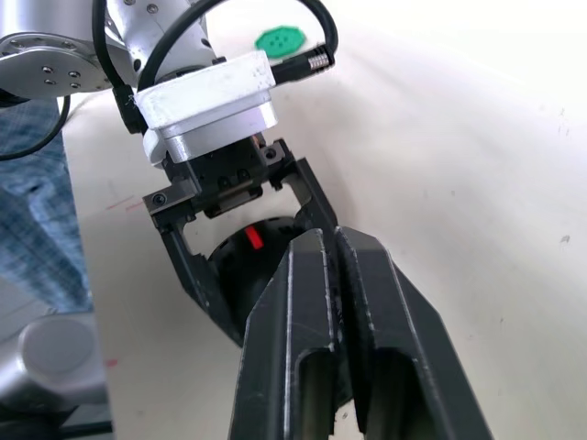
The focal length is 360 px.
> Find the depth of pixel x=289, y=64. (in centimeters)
15.2 cm
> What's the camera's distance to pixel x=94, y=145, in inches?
13.2 in
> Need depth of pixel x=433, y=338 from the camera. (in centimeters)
6.1 cm
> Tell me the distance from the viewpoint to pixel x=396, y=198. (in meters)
0.238 m
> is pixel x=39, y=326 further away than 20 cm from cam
yes
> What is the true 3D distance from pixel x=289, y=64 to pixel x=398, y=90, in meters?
0.187 m
